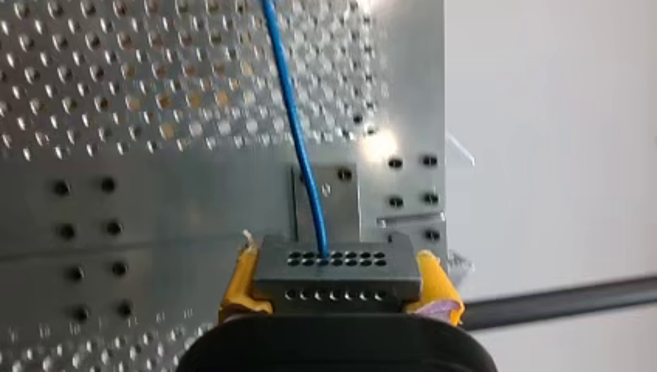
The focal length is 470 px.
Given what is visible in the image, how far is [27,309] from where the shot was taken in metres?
0.331

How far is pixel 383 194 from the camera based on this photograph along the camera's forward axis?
37.0 cm

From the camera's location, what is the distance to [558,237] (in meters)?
0.433

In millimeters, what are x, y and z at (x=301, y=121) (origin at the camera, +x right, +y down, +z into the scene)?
(-22, -58, 349)

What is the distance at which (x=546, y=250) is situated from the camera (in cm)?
43.5

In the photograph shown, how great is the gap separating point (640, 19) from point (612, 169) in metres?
0.133

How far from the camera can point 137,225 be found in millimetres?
337

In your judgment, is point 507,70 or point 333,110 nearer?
point 333,110

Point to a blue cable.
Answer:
(299,140)

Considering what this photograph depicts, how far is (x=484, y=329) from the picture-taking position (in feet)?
1.431

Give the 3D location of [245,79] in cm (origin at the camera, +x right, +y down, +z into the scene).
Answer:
(-6.1, -8.6, 33.6)

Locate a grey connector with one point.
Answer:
(333, 268)

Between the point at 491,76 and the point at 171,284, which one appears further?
the point at 491,76

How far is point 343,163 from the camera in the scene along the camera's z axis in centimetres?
35.5

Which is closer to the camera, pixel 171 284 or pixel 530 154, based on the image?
pixel 171 284

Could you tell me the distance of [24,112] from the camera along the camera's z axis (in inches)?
12.27

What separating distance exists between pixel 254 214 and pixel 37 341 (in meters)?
0.178

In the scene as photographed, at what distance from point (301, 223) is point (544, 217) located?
22.7 centimetres
